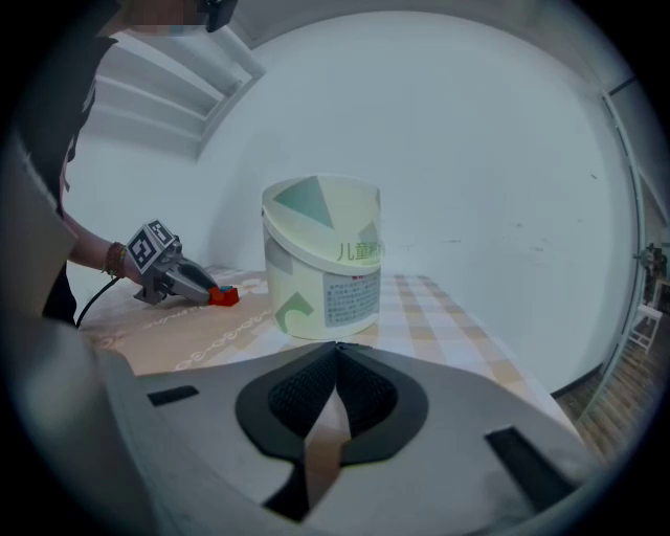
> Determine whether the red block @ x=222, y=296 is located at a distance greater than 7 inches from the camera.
yes
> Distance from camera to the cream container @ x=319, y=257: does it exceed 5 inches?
yes
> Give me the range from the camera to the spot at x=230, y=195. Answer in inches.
25.0 inches
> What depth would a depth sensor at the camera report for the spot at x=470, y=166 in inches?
14.8 inches
